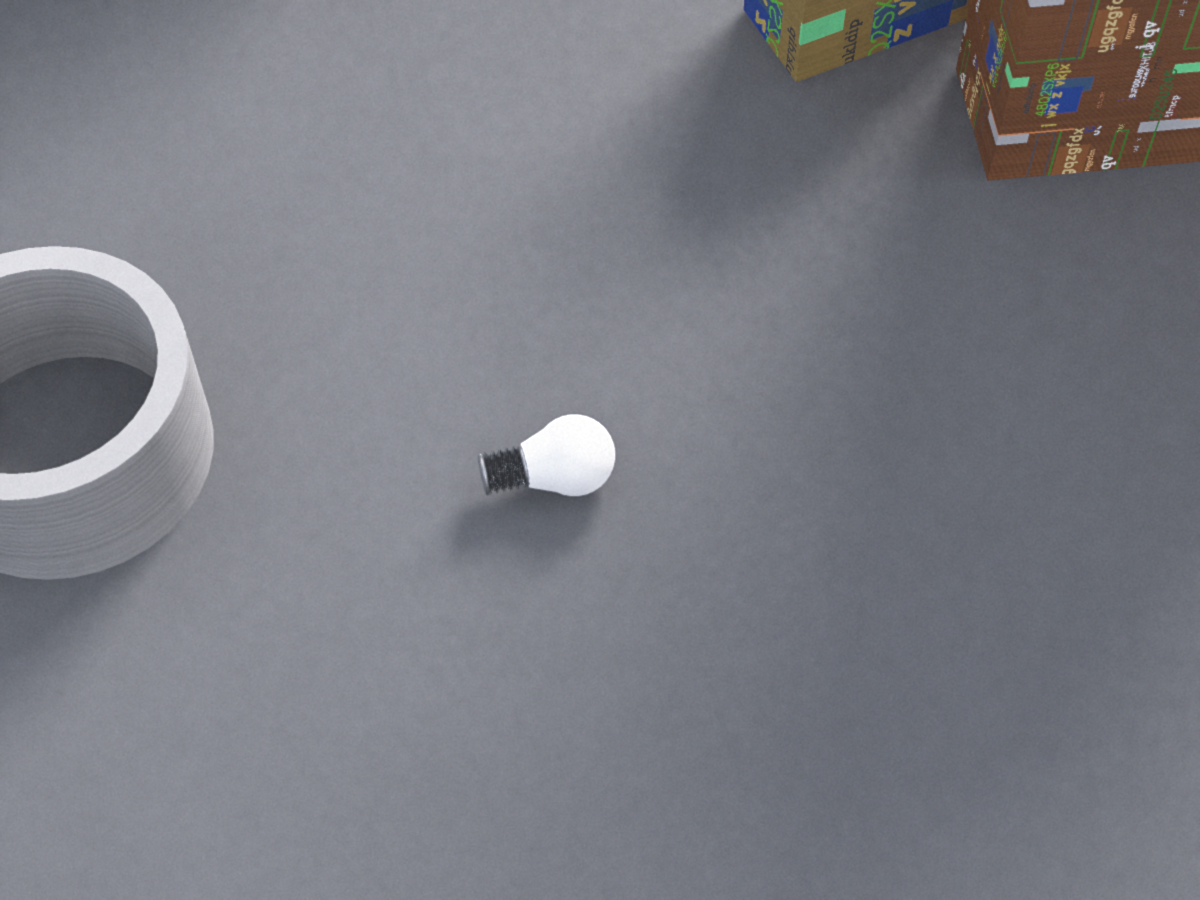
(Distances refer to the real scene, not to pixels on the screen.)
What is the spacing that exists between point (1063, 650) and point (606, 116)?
25.7 cm

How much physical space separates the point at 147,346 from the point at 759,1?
0.260m

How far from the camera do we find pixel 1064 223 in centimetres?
69.2

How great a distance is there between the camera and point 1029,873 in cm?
56.5

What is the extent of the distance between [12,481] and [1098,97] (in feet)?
1.231

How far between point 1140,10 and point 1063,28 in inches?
0.98

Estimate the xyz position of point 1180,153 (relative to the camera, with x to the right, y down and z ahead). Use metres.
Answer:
(0.205, -0.105, 0.701)

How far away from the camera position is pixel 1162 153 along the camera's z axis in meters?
0.700

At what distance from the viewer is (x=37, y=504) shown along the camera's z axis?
22.86 inches

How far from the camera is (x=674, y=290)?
67.7cm

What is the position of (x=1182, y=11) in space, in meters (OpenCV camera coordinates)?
(0.188, -0.142, 0.640)

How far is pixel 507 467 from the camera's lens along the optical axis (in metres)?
0.620

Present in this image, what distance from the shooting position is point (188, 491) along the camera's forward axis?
0.626 meters

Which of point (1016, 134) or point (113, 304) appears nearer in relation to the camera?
point (113, 304)

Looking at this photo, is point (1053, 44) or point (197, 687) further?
point (1053, 44)

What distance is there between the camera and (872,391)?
655mm

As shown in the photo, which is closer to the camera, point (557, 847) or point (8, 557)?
point (557, 847)
